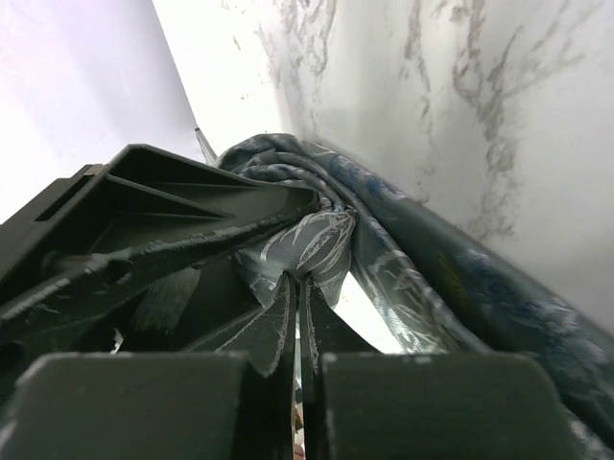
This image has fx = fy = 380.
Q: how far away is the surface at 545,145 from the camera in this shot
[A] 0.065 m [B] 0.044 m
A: A
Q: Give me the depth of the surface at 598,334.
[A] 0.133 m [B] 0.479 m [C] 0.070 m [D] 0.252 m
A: C
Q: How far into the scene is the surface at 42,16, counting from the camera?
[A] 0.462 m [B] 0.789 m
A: A
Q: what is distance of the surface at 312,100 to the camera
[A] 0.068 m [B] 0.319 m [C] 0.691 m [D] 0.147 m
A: D
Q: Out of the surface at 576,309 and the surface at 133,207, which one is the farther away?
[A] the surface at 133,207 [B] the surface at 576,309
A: A
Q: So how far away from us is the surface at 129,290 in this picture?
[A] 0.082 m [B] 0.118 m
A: B
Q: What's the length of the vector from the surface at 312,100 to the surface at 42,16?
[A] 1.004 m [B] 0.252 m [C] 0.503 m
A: C
